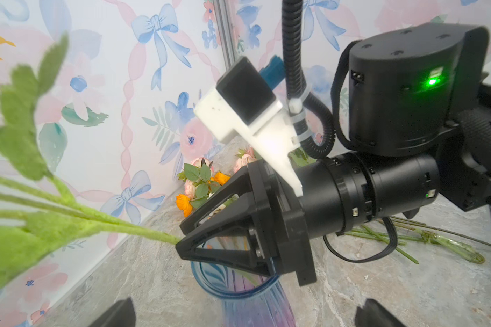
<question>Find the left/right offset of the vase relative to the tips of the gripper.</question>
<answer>right by 0.7 inches</answer>
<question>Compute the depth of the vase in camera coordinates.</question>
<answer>10.3 inches</answer>
